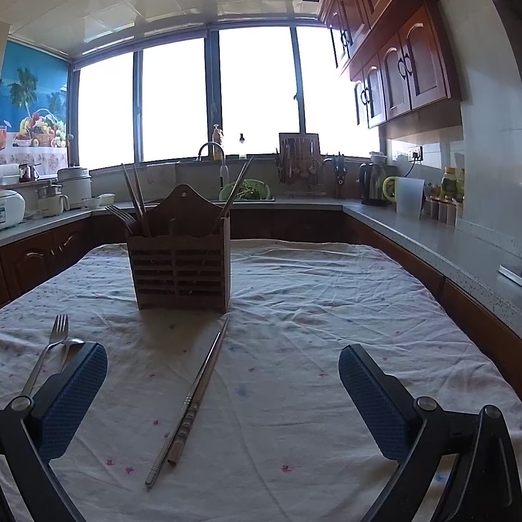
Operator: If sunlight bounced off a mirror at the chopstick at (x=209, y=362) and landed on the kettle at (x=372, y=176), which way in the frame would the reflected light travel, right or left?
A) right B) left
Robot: A
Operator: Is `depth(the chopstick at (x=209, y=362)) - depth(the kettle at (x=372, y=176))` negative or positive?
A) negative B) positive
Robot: A
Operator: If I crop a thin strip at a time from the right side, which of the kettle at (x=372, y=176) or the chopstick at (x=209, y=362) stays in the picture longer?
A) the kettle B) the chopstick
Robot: B
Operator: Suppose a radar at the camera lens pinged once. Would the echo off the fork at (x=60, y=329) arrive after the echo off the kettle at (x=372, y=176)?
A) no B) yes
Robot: A
